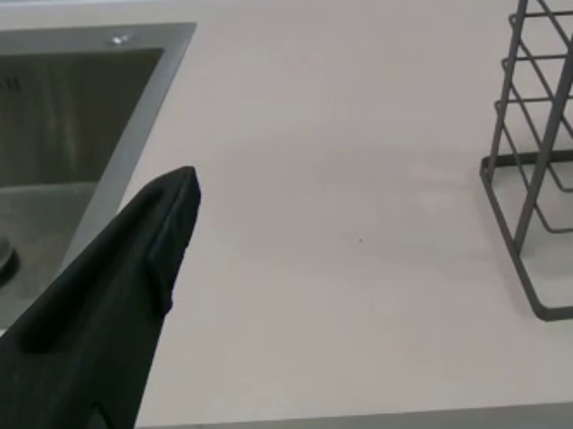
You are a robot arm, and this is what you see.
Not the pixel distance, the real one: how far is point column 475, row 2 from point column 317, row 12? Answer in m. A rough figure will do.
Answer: 0.19 metres
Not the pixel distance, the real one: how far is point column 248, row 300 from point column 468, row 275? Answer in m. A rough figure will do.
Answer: 0.14 metres
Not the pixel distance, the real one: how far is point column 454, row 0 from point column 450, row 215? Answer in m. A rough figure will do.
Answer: 0.37 metres
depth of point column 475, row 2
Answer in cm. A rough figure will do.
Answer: 64 centimetres
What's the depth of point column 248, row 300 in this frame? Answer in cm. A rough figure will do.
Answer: 36 centimetres
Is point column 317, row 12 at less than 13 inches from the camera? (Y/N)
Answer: N
